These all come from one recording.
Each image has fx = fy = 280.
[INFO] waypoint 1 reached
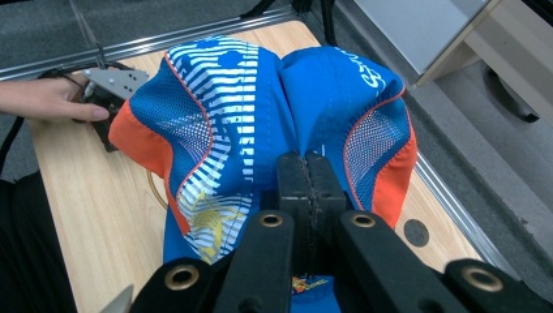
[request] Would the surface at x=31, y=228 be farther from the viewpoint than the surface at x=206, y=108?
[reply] yes
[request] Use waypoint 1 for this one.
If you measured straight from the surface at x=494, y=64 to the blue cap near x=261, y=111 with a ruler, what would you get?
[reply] roughly 1485 mm
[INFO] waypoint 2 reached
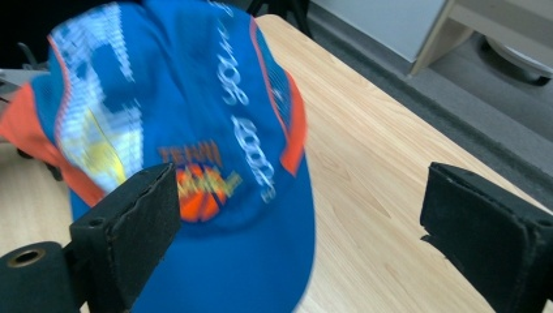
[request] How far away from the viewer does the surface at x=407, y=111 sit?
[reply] Maybe 486 mm.
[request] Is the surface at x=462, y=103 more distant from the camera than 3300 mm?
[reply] no
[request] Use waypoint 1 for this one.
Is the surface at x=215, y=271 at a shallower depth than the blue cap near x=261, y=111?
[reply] yes
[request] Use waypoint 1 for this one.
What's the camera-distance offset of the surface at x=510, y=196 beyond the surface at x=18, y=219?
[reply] 875 mm.
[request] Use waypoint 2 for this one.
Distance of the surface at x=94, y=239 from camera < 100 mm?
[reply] yes
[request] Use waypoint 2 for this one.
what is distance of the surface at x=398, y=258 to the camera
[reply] It's roughly 341 mm from the lens.
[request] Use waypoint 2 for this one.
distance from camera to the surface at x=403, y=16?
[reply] That's 1322 mm.
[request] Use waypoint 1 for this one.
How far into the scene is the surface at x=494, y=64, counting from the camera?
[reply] Maybe 1201 mm.
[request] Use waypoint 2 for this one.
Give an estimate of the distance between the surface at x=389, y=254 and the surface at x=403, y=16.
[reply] That's roughly 1332 mm.
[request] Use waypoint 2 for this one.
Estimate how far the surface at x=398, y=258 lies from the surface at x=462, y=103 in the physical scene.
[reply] ~1321 mm
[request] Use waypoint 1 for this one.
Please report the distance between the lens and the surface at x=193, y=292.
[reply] Looks like 52 mm.
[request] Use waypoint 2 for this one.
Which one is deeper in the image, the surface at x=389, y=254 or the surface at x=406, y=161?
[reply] Looks like the surface at x=406, y=161.
